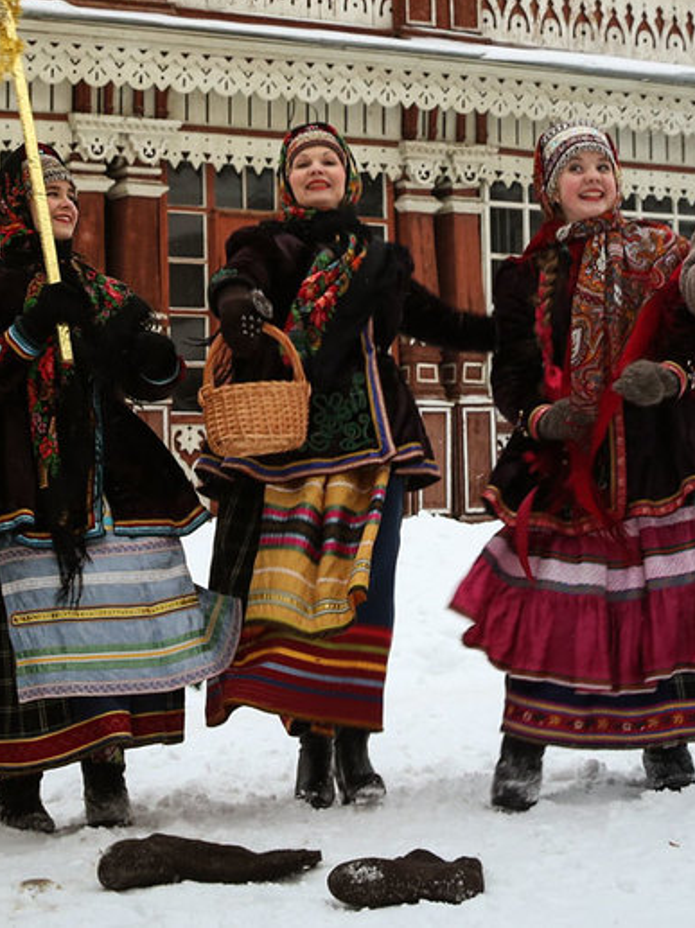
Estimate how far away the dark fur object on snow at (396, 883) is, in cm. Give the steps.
Opposite edges: (326, 883), (484, 873)
Physical size ≈ 31.3 cm
Size in pixels = √((484 − 326)² + (883 − 873)²) = 158 px
Focal length ≈ 1660 px
Distance = focal length × physical size / size in pixels = 1660 × 31.3 / 158 = 328.8 cm
